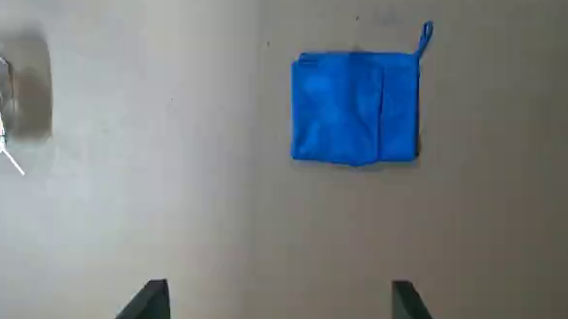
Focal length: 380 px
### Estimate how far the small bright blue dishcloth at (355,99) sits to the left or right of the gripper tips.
right: 7.6 cm

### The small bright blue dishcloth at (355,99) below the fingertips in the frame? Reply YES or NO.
NO

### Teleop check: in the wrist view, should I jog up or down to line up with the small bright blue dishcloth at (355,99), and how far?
up: 8.4 cm

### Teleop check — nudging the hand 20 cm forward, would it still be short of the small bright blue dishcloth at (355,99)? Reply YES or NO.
YES

